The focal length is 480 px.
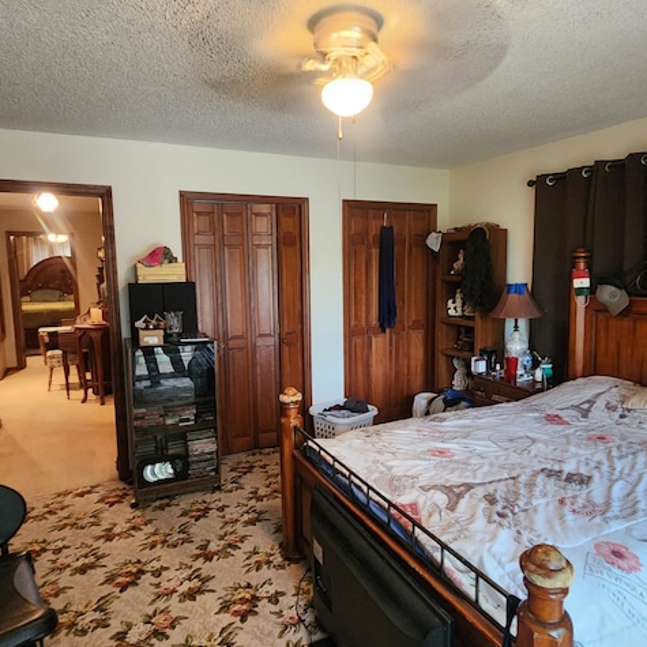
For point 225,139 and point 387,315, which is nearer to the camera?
point 225,139

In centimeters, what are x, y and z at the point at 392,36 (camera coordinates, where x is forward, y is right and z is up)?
(191, 28, 115)

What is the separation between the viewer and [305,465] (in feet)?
7.96

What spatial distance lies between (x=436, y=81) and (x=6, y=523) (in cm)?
287

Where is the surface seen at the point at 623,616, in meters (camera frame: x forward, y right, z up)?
(1.23, 0.78, -0.76)

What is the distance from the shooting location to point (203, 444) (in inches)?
135

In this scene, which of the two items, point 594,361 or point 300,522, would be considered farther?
point 594,361

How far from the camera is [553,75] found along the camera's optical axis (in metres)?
2.35

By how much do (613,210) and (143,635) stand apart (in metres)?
3.65

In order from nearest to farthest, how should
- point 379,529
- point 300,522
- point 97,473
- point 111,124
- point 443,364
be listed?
point 379,529 → point 300,522 → point 111,124 → point 97,473 → point 443,364

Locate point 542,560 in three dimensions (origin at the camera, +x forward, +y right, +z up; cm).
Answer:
(101, 47, -51)

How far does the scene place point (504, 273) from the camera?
161 inches

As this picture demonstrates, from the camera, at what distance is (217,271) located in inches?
155

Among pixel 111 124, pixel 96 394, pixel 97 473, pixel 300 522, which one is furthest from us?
pixel 96 394

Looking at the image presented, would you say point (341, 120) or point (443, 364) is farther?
point (443, 364)

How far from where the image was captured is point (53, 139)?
129 inches

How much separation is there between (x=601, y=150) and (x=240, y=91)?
251cm

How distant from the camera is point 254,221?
159 inches

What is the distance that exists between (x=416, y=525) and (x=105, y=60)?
231 centimetres

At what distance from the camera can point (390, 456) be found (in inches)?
88.0

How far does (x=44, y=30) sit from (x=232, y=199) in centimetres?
205

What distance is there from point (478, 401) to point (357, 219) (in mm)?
1936

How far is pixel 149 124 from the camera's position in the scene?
311 cm
